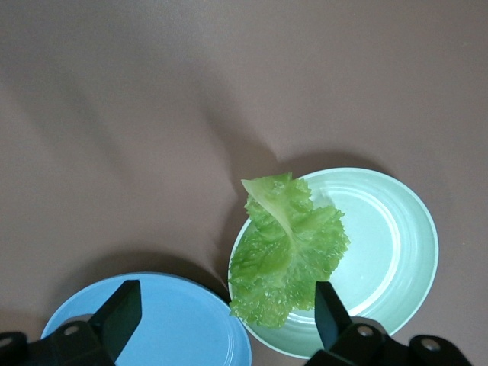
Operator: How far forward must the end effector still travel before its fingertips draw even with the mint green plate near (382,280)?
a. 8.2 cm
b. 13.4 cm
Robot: b
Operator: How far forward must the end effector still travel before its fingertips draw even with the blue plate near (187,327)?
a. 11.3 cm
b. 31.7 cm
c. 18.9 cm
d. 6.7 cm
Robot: a
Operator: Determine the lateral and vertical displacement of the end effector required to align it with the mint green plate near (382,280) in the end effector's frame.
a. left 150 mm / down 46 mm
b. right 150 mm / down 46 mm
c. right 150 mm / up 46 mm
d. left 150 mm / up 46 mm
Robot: b
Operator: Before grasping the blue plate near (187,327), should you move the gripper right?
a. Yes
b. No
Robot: b
